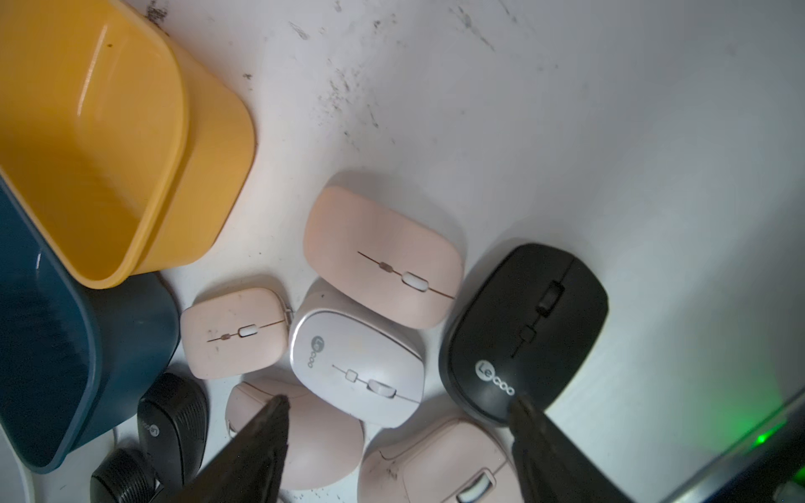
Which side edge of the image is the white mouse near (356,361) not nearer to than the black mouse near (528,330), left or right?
right

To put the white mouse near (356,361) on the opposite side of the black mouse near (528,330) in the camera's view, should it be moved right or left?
right

